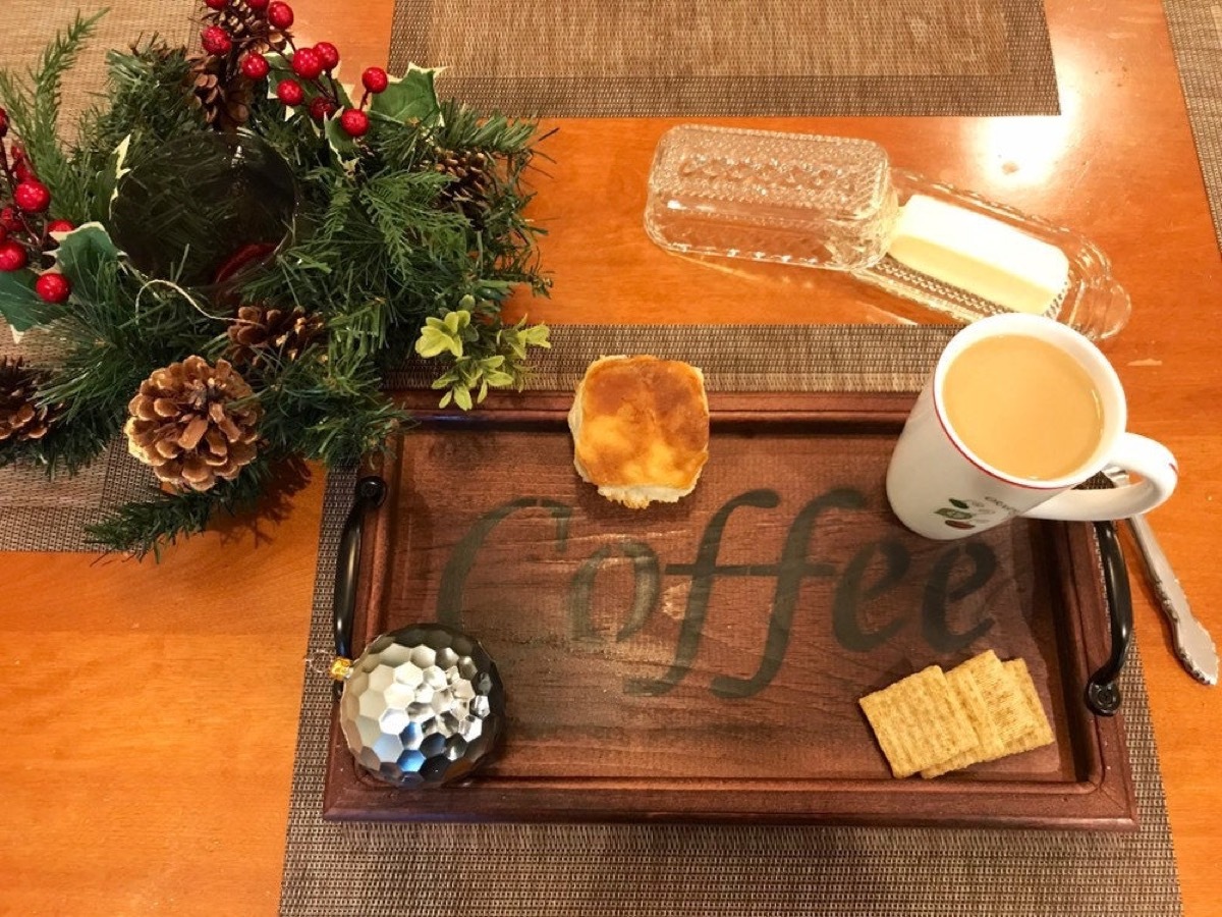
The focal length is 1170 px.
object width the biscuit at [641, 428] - 6.8 centimeters
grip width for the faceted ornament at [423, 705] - 7.5 centimeters
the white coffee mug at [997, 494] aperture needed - 9.0 centimeters
